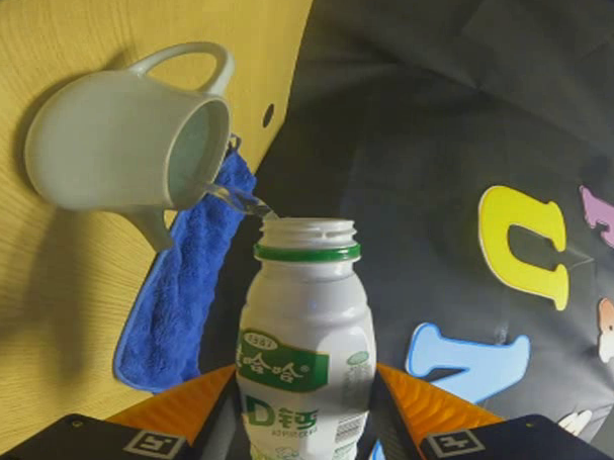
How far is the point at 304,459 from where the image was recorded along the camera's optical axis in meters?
0.100

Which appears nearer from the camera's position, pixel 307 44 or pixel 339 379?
pixel 339 379

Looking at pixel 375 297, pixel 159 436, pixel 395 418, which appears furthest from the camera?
pixel 375 297

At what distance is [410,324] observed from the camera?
1.553 feet

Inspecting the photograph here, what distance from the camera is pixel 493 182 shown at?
22.69 inches

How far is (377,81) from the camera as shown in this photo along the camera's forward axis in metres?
0.615

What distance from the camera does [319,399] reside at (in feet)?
0.325

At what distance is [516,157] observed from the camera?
0.580 meters

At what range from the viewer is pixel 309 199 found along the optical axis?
54.7 cm

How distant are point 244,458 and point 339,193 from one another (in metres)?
0.543

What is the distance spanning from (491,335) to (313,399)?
541 millimetres

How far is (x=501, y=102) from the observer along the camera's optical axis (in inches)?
23.68

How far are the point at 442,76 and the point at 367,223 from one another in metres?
0.505

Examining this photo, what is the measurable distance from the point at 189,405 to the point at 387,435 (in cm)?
7.8

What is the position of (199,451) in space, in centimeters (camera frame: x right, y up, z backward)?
(-3.1, -7.4, -6.3)

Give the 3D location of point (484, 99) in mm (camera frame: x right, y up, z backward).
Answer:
(459, 403, -600)

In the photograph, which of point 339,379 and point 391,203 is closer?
point 339,379
